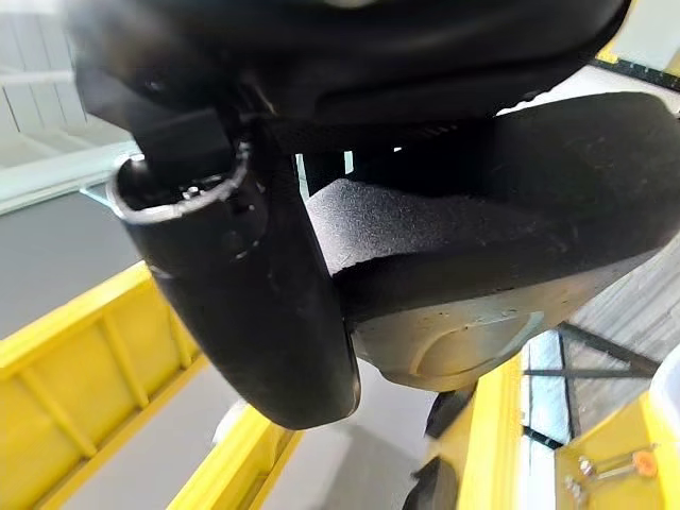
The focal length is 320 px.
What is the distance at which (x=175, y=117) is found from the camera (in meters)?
0.053

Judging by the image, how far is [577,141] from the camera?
7.0cm

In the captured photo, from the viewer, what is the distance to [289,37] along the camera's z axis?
47 millimetres

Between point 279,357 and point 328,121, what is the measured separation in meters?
0.050

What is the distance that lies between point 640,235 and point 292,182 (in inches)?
2.91

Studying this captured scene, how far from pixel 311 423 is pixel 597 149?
9.5cm

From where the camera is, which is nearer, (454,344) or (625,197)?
(625,197)

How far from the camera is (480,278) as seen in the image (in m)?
0.071

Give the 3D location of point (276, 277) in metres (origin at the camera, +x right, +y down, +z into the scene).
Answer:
(-0.012, 0.003, 0.061)

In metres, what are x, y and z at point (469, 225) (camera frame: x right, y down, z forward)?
(0.029, -0.008, 0.070)

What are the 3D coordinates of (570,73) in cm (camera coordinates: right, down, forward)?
(4.3, -3.5, 6.0)

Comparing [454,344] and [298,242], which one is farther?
[454,344]

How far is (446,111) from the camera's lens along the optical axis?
0.062 meters

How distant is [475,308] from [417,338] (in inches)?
0.66

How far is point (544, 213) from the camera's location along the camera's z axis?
0.068m

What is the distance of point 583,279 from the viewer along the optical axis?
74mm

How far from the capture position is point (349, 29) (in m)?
0.047

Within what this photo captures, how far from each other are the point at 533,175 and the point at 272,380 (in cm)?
7.5

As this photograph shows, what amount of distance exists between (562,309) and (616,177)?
3.6cm

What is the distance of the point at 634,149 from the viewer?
68mm
